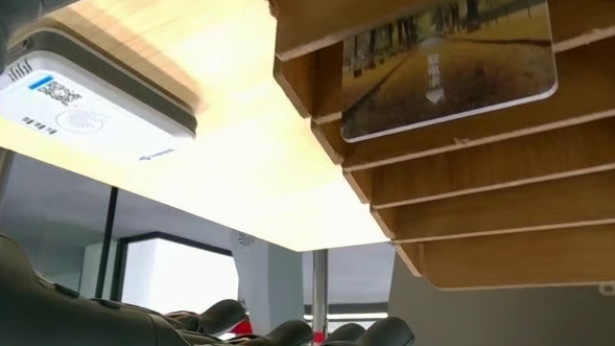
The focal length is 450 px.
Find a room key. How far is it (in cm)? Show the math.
Pixel: (449, 60)
Opposite edges: (341, 78), (550, 30)
Size in pixels = sqrt((550 - 341)^2 + (78 - 30)^2) = 214 px
Physical size: about 5.6 cm
Depth = focal length * physical size / size in pixels = 450 * 5.6 / 214 = 11.8 cm
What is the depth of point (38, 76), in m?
0.27
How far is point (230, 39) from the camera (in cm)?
27.5
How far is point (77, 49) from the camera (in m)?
0.28
